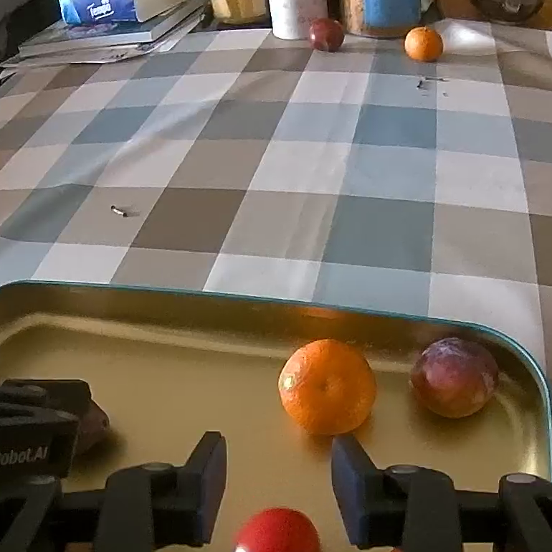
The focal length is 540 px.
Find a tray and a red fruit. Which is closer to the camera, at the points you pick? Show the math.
Tray: pixel (176, 365), depth ≈ 26.9 cm
Red fruit: pixel (454, 373), depth ≈ 21.8 cm
Comparison: 21.8 < 26.9
Closer to the camera: red fruit
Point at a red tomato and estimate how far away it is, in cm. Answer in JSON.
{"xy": [275, 544], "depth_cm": 18.4}
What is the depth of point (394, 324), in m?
0.24
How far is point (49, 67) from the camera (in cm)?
60.1
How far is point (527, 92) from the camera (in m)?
0.42
